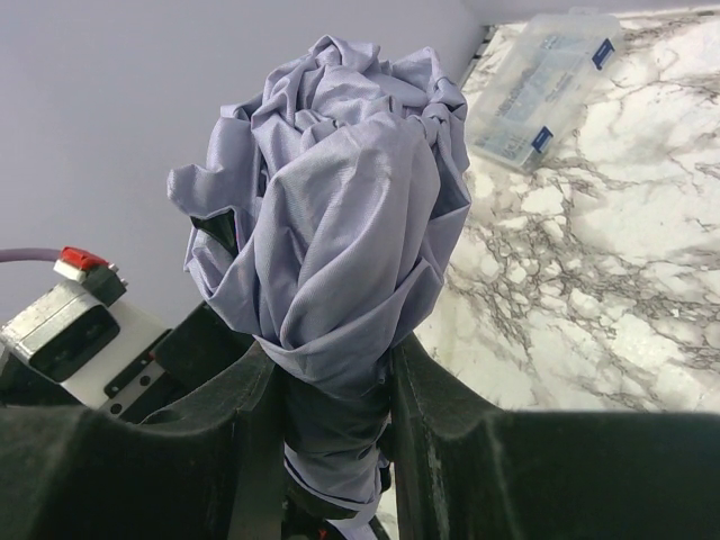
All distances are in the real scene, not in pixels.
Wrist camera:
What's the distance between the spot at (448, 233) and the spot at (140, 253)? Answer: Between the spot at (448, 233) and the spot at (140, 253), the distance is 64.8cm.
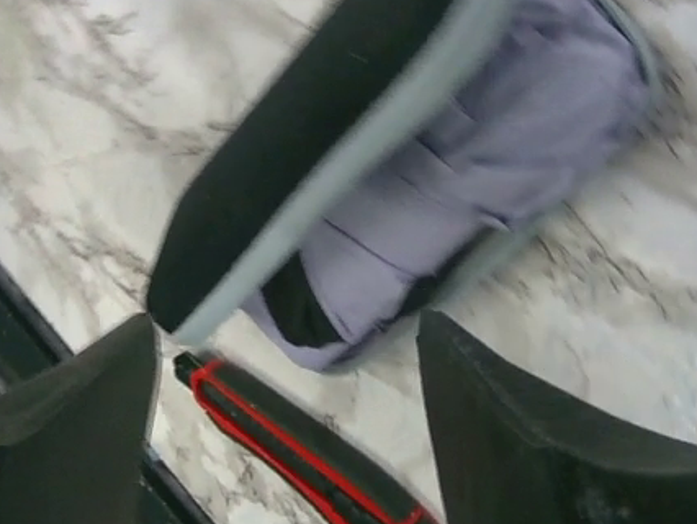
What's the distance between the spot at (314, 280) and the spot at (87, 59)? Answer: Between the spot at (314, 280) and the spot at (87, 59), the distance is 20.4cm.
